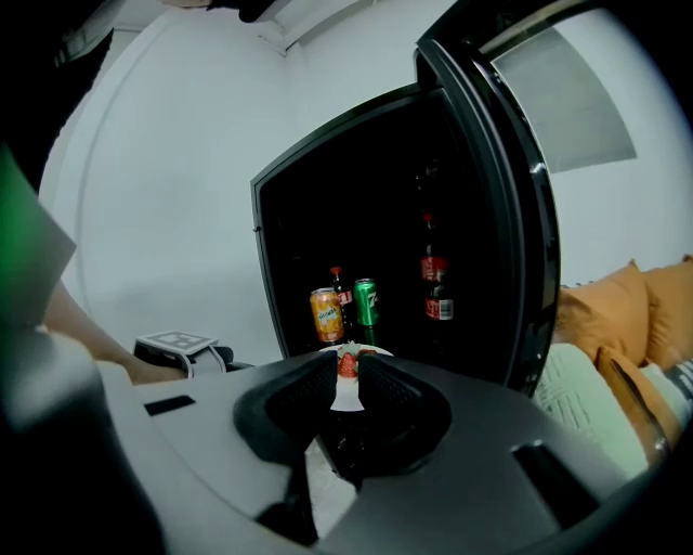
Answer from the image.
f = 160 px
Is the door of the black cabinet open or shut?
Open
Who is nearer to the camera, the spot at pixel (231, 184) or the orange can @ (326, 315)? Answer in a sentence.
Between the spot at pixel (231, 184) and the orange can @ (326, 315), the one closer to the camera is the orange can @ (326, 315).
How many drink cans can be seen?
Two cans
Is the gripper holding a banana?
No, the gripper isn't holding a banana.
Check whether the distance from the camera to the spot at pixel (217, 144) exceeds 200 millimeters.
yes
